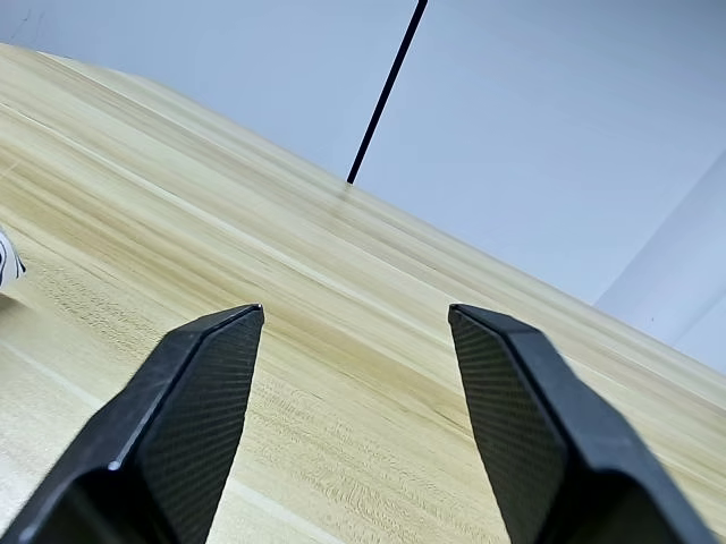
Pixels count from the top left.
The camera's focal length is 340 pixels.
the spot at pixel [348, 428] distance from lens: 17 centimetres.
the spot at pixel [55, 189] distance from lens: 25 centimetres.
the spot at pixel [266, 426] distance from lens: 16 centimetres.
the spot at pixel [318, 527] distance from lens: 13 centimetres.
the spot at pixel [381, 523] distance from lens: 14 centimetres.
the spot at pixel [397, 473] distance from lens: 16 centimetres.
